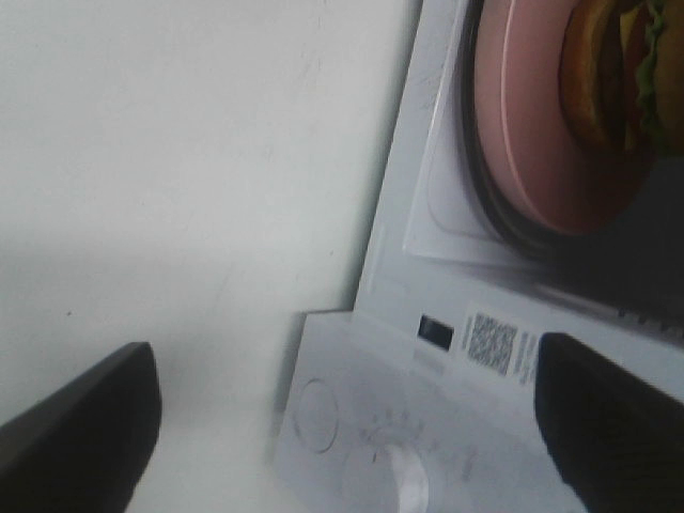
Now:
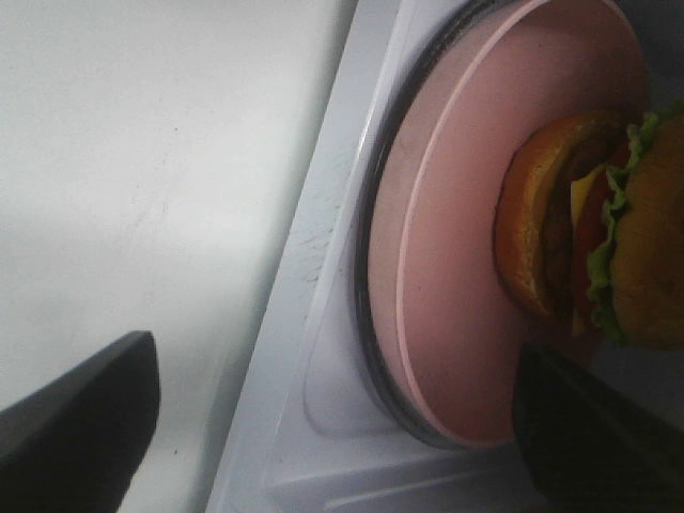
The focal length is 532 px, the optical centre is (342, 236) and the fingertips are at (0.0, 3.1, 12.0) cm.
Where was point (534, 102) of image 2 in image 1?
out of view
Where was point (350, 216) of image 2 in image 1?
[455, 55]
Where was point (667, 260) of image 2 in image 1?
out of view
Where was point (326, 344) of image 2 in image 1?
[441, 159]
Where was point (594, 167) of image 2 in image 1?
[638, 5]
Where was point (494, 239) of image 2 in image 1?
[558, 82]
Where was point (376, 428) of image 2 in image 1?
[474, 234]
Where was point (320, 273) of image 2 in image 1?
[436, 98]
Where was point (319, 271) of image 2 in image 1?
[435, 98]
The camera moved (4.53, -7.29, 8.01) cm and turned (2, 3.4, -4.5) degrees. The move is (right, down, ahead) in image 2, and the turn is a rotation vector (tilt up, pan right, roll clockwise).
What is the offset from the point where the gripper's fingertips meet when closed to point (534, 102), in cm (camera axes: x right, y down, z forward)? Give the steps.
Same point in image 1: out of view, so can't triangulate
Depth by eye: about 24.8 cm
Right of the camera = (x - centre x) * depth / focal length = (534 - 342) * 24.8 / 532 = 9.0 cm
Down from the camera = (y - centre y) * depth / focal length = (102 - 236) * 24.8 / 532 = -6.2 cm
Offset = (right, down, depth) - fingertips = (9.0, -6.2, 24.8) - (0.0, 3.1, 12.0) = (9.0, -9.3, 12.8) cm
Between the fingers? no
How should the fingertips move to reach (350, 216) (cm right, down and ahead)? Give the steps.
Same point in image 1: (455, 55)
Lens distortion: small
Corrected for the turn = (455, 55) rotated by (-2, -3.4, 4.5) degrees = (434, 85)
Parallax in y = 85 - 216 = -131 px
Pixels from centre = 85 - 236 = -151 px
Depth = (focal length * move down - pixels from centre * move ahead) / parallax = (532 * (-7.29) - (-151) * 8.01) / (-131) = (-3878.28 - (-1209.51)) / (-131) = -2668.77 / (-131) = 20.4 cm
Right of the camera = (x - centre x) * depth / focal length = (350 - 342) * 20.4 / 532 = 0.3 cm
Down from the camera = (y - centre y) * depth / focal length = (216 - 236) * 20.4 / 532 = -0.8 cm
Offset = (right, down, depth) - fingertips = (0.3, -0.8, 20.4) - (0.0, 3.1, 12.0) = (0.3, -3.9, 8.4) cm
Between the fingers? no
